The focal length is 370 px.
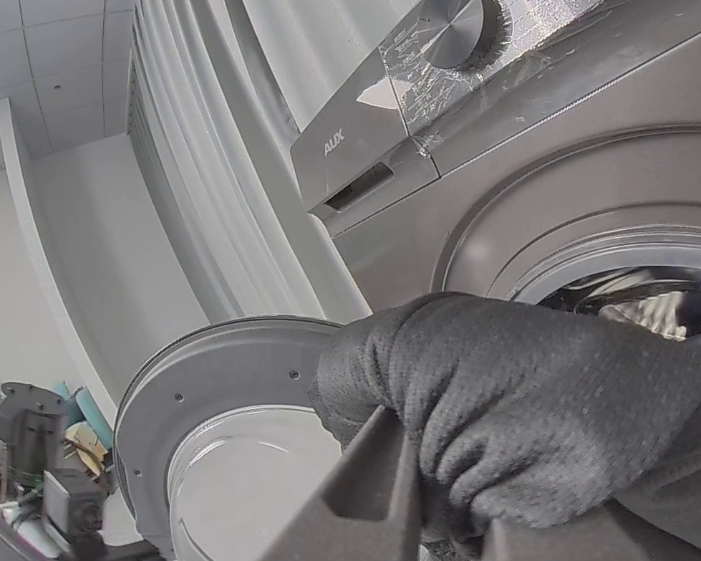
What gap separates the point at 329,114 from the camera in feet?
1.15

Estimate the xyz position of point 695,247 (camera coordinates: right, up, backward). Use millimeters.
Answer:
(195, 7, -157)

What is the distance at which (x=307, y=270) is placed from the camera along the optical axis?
4.568 feet

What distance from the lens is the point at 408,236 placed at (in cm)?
34.2

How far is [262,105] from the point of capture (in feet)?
4.16

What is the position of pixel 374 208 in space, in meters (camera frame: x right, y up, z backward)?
(0.022, 0.069, -0.358)

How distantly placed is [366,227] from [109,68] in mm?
3730

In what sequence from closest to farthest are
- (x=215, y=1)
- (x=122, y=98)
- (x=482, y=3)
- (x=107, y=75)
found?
1. (x=482, y=3)
2. (x=215, y=1)
3. (x=107, y=75)
4. (x=122, y=98)

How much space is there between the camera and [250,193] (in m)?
1.46

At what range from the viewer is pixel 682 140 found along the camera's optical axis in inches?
5.33

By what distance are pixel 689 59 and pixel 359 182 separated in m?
0.29

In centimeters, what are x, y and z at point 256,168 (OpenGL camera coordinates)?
(-35.6, 39.7, -134.6)

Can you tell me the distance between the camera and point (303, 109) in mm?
1192

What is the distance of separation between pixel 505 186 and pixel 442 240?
0.08 m

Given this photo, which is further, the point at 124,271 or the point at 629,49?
the point at 124,271

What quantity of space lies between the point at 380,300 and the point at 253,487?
242 millimetres

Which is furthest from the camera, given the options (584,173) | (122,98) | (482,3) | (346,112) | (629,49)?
(122,98)

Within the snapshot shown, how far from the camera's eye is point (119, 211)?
12.022 feet

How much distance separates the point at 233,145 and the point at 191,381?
1238mm

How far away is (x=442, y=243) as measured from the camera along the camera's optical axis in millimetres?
313

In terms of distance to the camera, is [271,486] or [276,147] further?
[276,147]

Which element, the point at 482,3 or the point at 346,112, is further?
the point at 346,112

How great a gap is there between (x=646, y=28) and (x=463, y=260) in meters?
0.23
